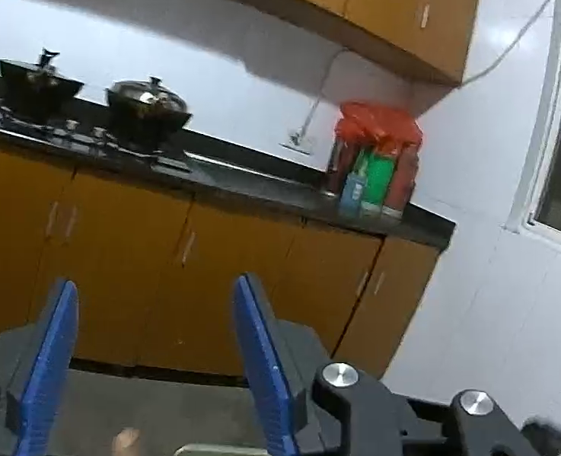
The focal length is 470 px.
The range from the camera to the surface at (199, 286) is 155.6 centimeters.
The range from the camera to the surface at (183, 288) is 153.6 centimeters.
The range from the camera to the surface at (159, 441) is 133.6 centimeters.
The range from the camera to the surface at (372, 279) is 188.2 centimeters.
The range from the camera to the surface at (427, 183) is 220.5 centimeters.
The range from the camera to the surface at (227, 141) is 203.3 centimeters.
